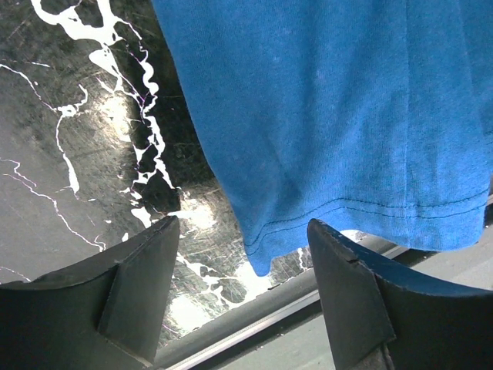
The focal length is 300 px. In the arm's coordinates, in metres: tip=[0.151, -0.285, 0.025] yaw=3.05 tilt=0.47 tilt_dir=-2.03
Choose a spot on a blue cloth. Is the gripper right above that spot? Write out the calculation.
Blue cloth: pixel (343, 113)
Where the gripper would land: (241, 219)
Error right in the image ≈ 0.042 m
Error up in the image ≈ 0.056 m
Image right, in the arm's axes = (cos(yaw), sin(yaw)) = (cos(3.05), sin(3.05)) = (-0.996, 0.091)
Image up, in the arm's axes = (-sin(yaw), cos(yaw)) = (-0.091, -0.996)
Move = error right · image right + error up · image up = 0.042 · (-0.996, 0.091) + 0.056 · (-0.091, -0.996) = (-0.047, -0.052) m
Target = tip + move = (0.151, -0.285) + (-0.047, -0.052) = (0.104, -0.337) m
Length of the move = √((-0.047)² + (-0.052)²) = 0.070 m
Lined up (within 0.02 m)? 0.070 ≥ 0.02, so no
